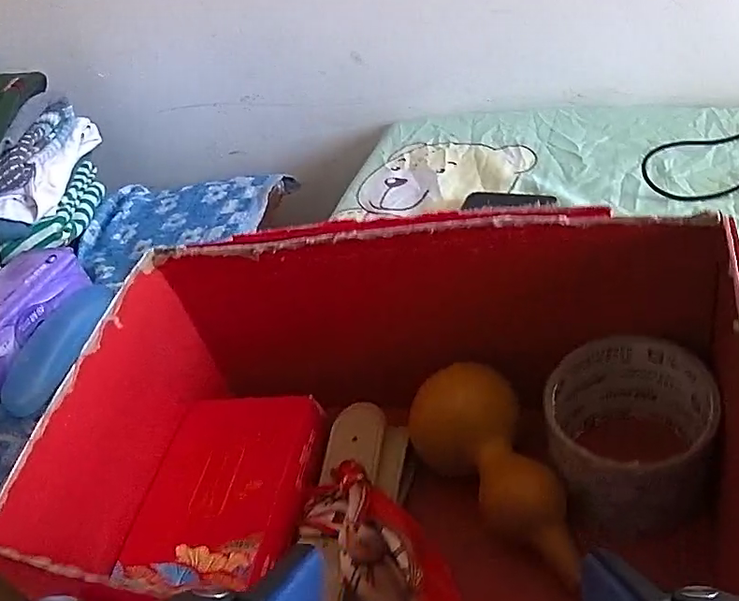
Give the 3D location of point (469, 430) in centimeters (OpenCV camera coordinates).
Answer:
(4.3, 5.6, 29.8)

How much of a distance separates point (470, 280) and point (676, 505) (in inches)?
5.11

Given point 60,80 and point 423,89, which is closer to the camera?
point 423,89

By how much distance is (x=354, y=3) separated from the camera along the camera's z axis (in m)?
0.60

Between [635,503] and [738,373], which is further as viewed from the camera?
[635,503]

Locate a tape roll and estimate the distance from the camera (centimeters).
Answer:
(630, 416), 32.1 centimeters

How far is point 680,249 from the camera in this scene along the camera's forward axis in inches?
10.23

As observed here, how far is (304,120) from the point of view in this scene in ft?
2.31

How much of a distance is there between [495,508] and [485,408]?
45mm

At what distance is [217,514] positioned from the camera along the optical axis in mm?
299

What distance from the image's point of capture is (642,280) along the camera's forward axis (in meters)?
0.28

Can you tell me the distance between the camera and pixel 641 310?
0.938ft

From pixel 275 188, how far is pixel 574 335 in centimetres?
40.5

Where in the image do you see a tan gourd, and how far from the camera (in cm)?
(490, 443), 29.5 cm

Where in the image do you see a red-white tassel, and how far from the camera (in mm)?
(360, 519), 280 mm

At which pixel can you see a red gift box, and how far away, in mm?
[230,492], 307 mm

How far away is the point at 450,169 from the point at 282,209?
278 millimetres

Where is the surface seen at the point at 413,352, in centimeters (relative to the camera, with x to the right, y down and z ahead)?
(2.2, 2.5, 33.9)

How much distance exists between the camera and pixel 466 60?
610 millimetres

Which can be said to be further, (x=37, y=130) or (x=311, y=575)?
(x=37, y=130)

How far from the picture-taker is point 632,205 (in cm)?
46.8
